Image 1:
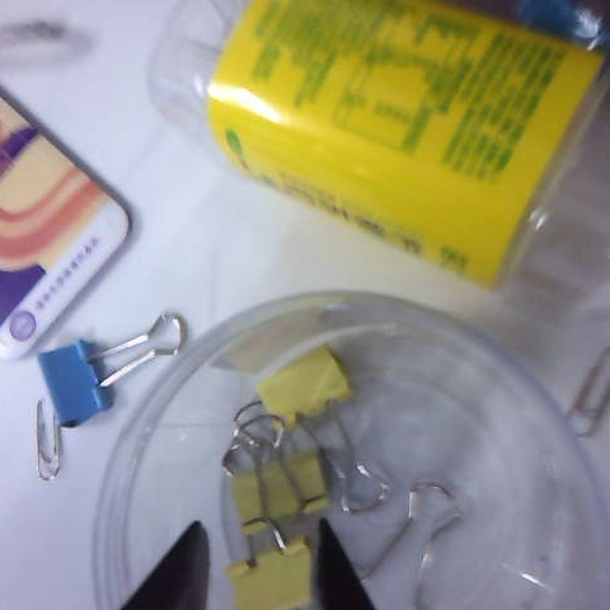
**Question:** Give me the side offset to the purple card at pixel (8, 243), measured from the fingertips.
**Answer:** Left: 107mm.

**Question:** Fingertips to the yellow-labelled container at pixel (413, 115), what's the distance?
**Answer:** ~92mm.

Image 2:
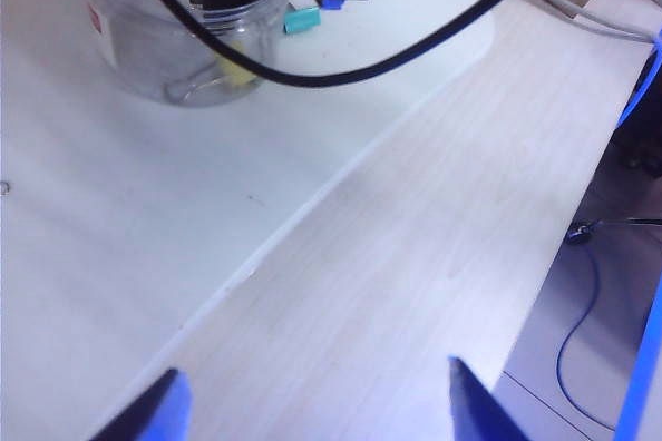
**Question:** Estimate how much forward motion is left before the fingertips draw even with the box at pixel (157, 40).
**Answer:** ~181mm.

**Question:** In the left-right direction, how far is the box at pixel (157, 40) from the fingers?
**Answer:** Left: 93mm.

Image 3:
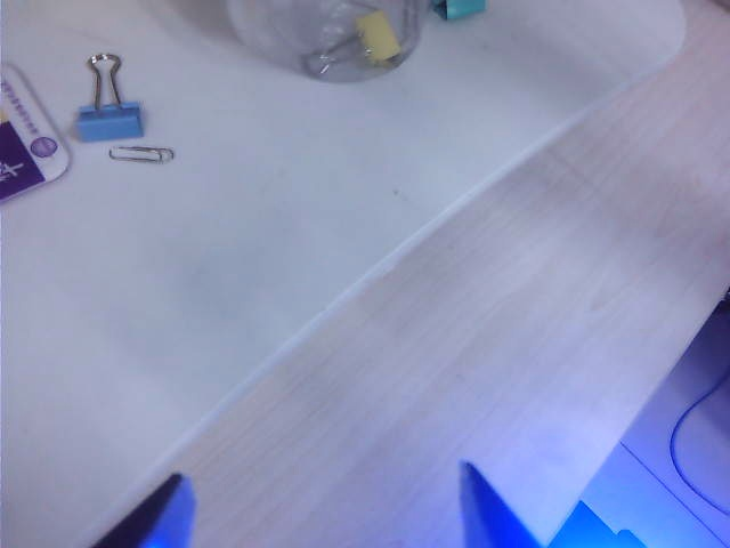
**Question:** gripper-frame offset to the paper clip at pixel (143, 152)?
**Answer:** Left: 99mm, up: 13mm, forward: 171mm.

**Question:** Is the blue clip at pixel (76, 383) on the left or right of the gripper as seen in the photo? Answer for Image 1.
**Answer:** Left.

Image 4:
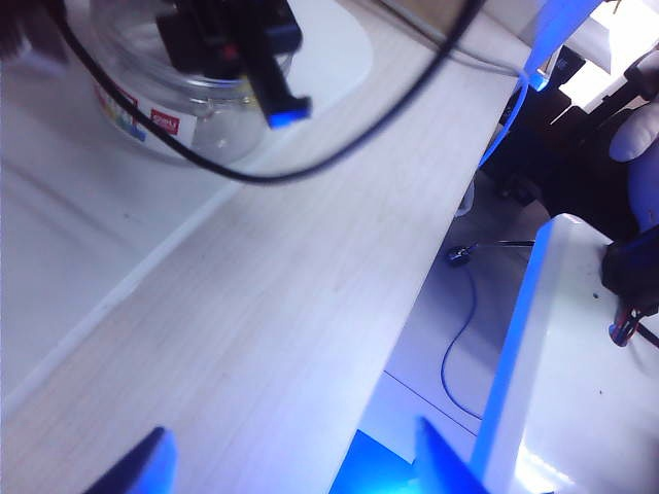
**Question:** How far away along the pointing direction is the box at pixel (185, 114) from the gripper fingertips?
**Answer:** ~167mm.

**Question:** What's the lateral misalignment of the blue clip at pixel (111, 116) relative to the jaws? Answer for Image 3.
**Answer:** Left: 112mm.

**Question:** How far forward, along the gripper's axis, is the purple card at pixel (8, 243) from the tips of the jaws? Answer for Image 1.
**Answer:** ~128mm.

